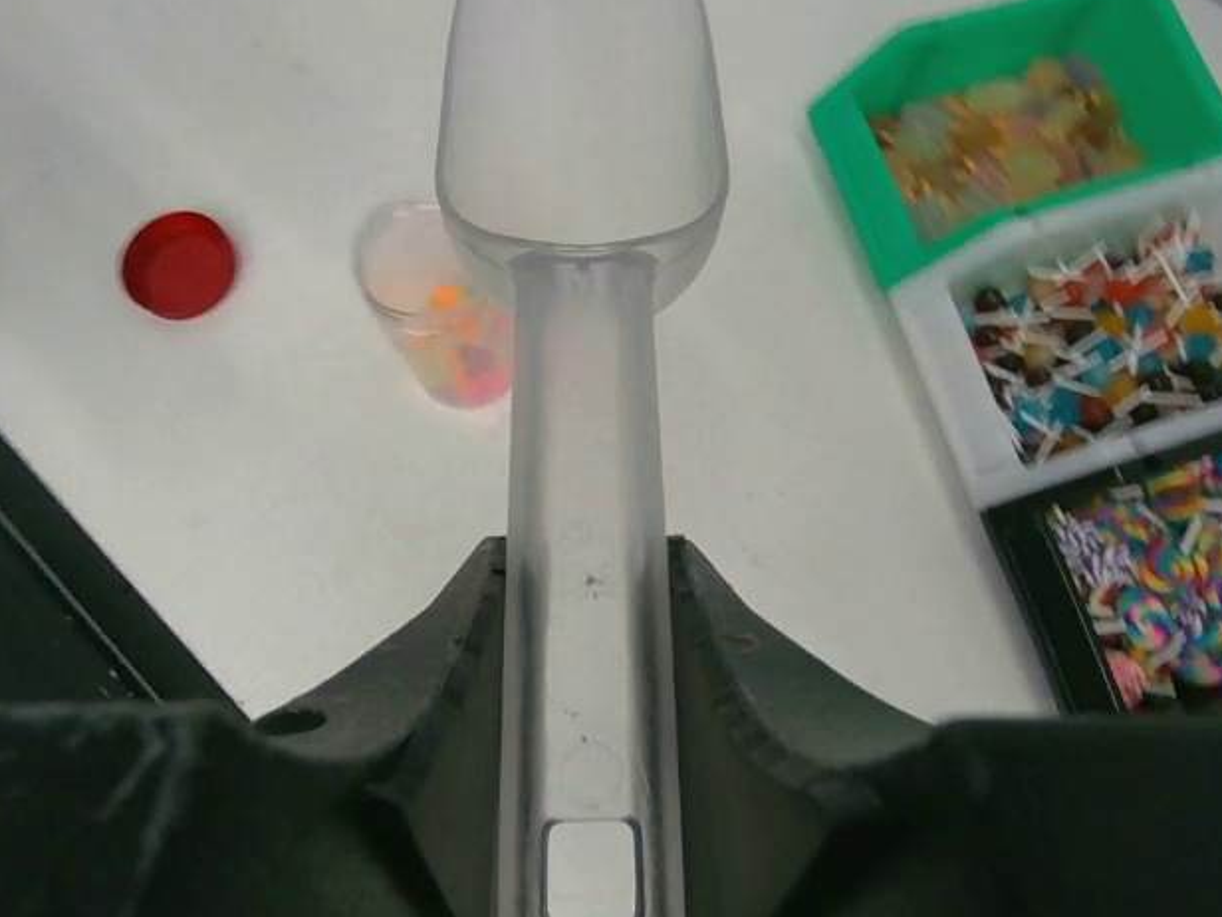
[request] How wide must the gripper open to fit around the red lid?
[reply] A gripper closing on the red lid needs an opening of about 6.3 cm.
